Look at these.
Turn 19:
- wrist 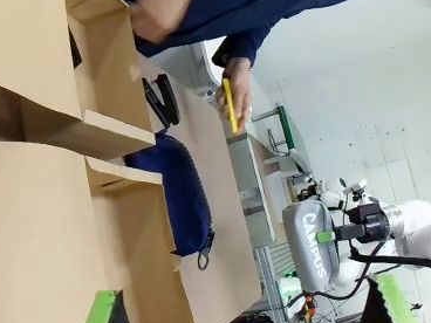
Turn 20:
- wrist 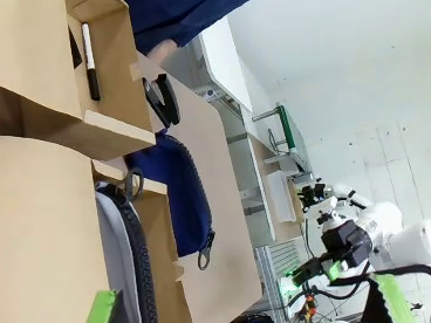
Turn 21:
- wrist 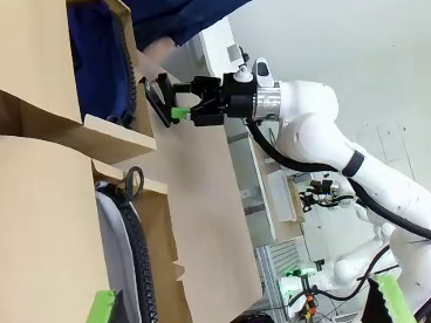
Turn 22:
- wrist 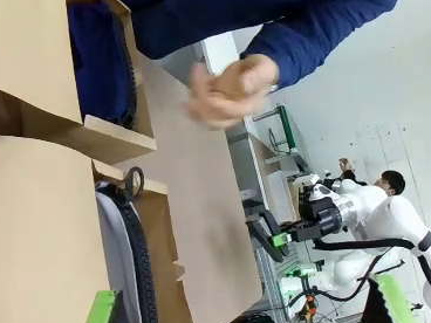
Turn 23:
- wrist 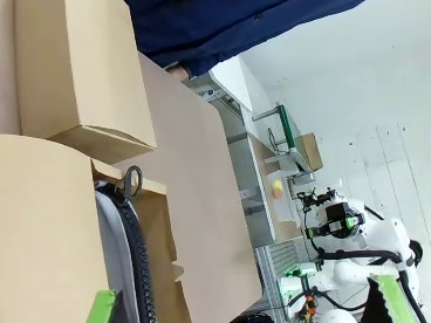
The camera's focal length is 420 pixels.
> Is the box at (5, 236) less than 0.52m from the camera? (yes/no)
Yes.
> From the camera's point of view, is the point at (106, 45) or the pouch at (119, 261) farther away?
The point at (106, 45).
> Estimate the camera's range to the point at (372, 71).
3.72m.
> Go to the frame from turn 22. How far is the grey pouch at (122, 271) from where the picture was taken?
0.44m.
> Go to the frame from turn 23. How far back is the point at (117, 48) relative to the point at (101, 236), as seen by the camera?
0.10m.
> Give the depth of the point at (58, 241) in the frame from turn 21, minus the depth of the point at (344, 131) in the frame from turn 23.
-3.34m.
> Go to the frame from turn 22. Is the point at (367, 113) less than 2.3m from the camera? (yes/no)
No.
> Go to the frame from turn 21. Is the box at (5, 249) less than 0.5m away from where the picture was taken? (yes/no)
Yes.
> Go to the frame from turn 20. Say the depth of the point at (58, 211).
0.36m.
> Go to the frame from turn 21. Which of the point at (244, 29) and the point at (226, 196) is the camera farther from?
The point at (244, 29).
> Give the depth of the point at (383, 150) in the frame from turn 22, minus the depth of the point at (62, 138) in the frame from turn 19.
3.06m.
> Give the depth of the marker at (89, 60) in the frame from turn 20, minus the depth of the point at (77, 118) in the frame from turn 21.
0.20m.
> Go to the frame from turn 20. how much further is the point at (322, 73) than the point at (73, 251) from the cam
3.50m.
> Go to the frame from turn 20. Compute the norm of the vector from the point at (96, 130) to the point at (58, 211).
0.14m.
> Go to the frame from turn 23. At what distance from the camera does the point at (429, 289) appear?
3.15m.
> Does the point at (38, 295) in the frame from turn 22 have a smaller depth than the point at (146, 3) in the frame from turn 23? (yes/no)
Yes.
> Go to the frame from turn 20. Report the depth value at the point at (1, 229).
0.30m.
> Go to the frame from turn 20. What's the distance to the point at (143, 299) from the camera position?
0.44m.
